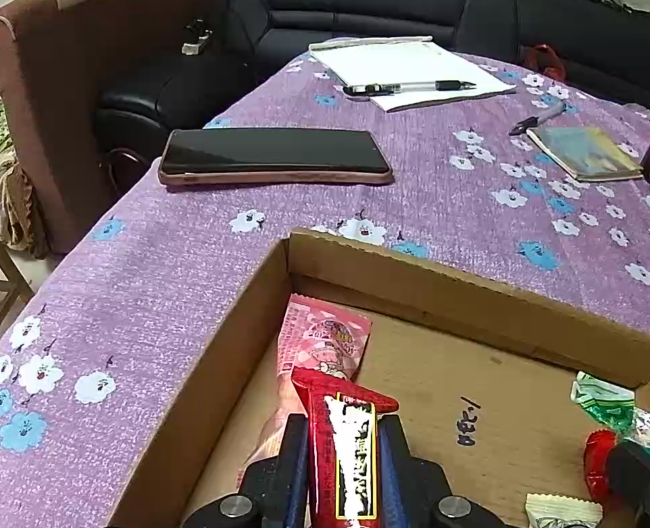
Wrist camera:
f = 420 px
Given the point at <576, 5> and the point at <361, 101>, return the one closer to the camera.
point at <361, 101>
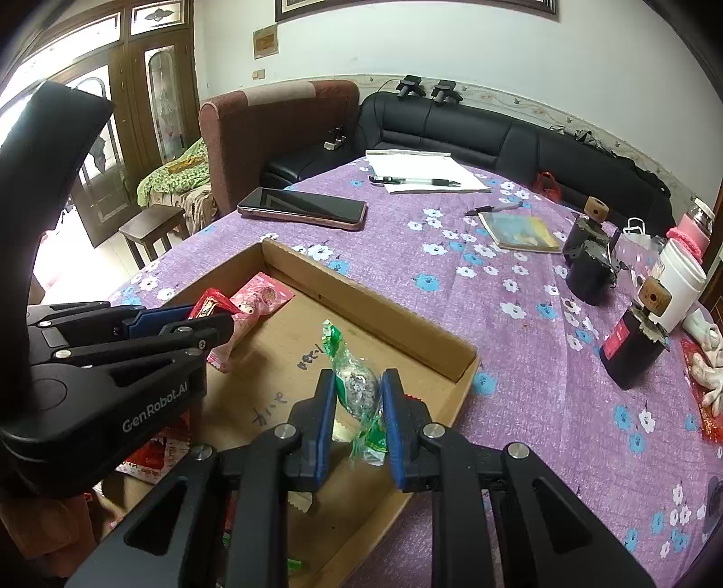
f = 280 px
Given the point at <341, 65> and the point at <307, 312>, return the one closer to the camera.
point at <307, 312>
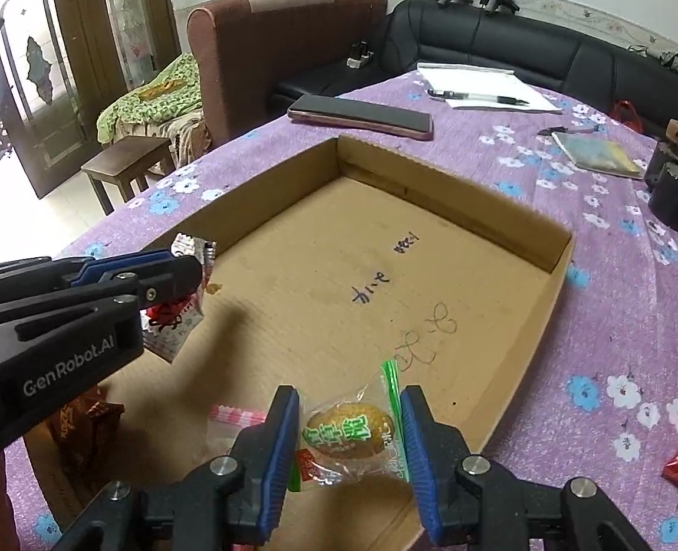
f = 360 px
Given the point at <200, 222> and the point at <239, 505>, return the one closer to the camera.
point at <239, 505>
